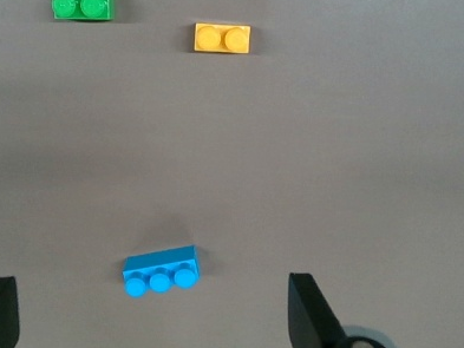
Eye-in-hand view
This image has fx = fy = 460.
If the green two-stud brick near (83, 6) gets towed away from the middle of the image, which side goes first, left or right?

Left.

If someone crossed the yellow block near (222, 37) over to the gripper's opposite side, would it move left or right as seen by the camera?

Left.

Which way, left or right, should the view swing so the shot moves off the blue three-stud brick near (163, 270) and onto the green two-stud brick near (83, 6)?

Left.

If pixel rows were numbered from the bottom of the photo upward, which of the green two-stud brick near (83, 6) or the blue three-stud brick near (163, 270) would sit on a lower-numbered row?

The blue three-stud brick.

